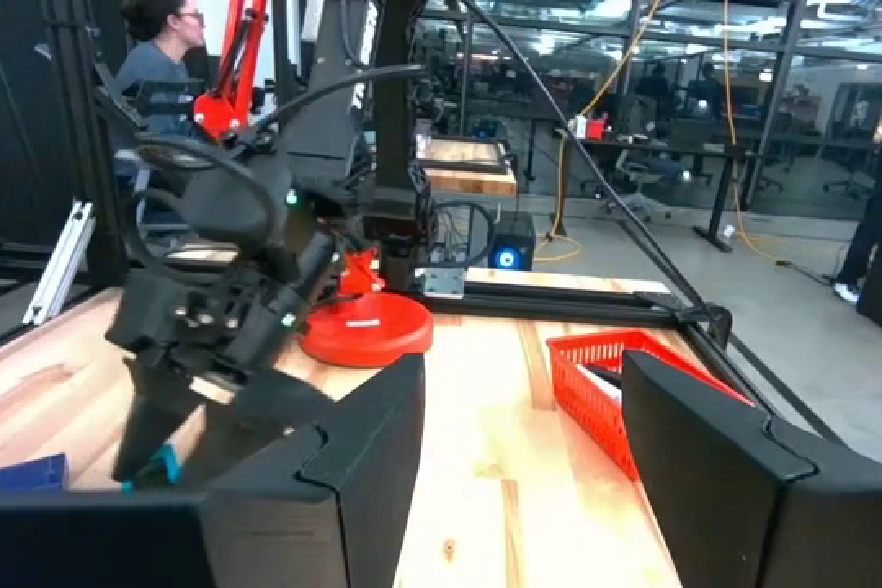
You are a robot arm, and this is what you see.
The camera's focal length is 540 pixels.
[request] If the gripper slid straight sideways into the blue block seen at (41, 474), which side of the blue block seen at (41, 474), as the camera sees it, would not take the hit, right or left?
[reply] left
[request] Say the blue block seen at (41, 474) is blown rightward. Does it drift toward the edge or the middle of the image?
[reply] the middle
